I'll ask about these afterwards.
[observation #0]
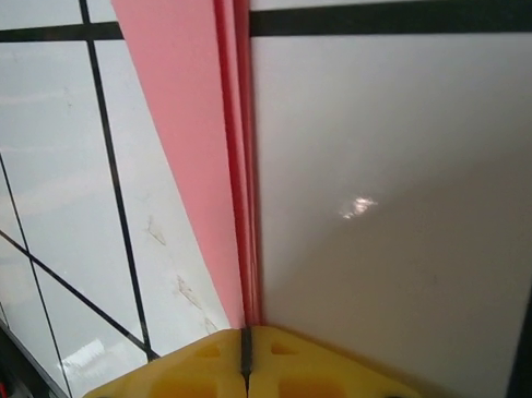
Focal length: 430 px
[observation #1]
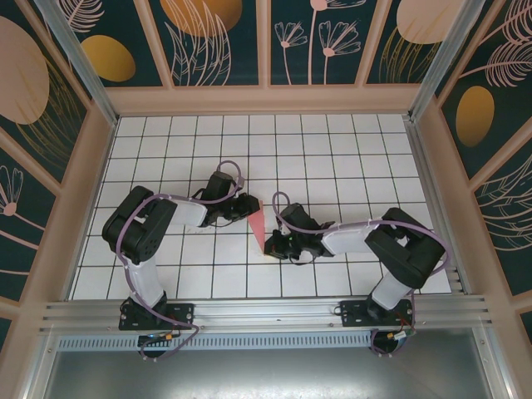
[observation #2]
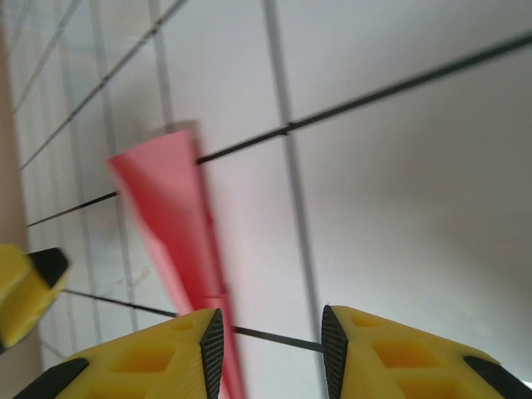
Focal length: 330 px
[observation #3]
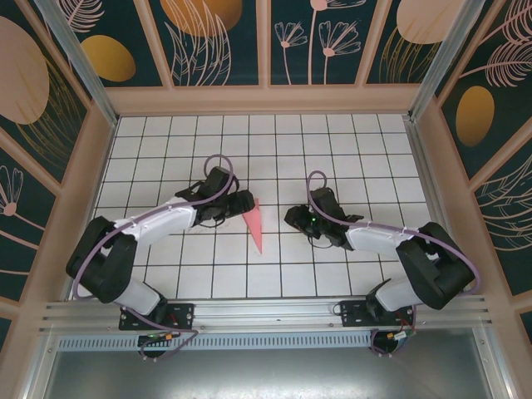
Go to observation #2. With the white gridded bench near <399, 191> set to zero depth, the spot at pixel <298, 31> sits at 1 in.
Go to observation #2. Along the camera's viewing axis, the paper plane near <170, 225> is 8 in out.
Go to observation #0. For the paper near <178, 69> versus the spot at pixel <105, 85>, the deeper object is the spot at pixel <105, 85>.
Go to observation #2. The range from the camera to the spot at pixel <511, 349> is 4 in.
